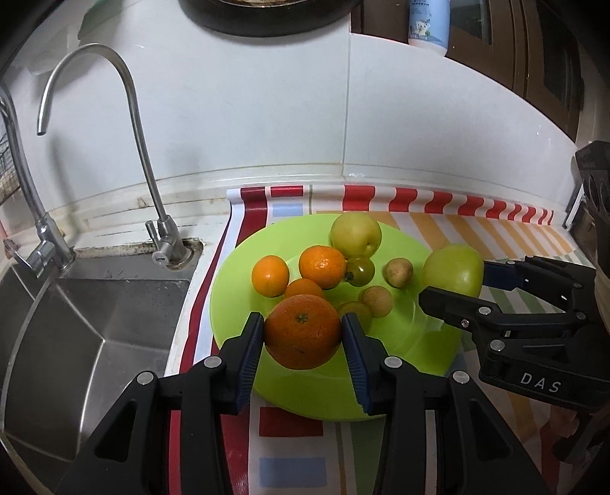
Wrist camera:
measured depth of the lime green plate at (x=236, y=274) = 8.0 in
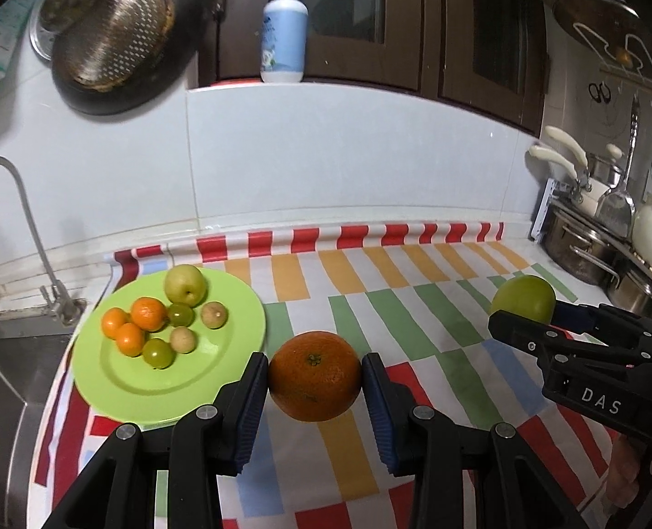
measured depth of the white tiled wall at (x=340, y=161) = 15.3 in
